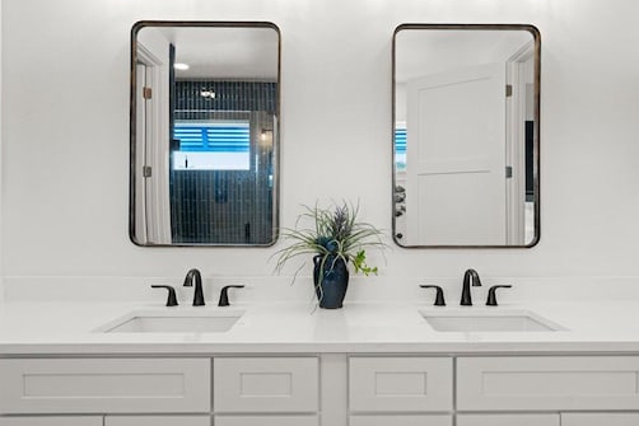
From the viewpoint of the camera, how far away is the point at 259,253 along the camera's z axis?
1964 millimetres

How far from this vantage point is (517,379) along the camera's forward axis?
1346 mm

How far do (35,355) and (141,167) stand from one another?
80 centimetres

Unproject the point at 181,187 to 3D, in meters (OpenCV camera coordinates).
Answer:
(-0.51, -0.10, 1.94)

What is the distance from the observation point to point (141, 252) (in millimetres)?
1964

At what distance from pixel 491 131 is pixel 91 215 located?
154cm

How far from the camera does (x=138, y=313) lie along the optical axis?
5.92 ft

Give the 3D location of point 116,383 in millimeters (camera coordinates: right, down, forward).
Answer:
(-527, 443, 1359)

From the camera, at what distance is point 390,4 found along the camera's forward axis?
1946mm

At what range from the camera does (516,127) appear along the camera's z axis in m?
1.92

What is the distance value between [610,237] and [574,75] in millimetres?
630

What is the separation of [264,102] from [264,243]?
1.74 feet

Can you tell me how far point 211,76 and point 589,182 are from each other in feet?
4.86

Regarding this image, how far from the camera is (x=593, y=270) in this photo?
6.33 ft

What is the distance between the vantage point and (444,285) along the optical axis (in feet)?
6.35

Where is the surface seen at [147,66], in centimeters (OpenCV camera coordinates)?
(-65, -55, 196)

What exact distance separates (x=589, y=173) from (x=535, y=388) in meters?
0.96

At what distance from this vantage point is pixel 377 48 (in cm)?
194
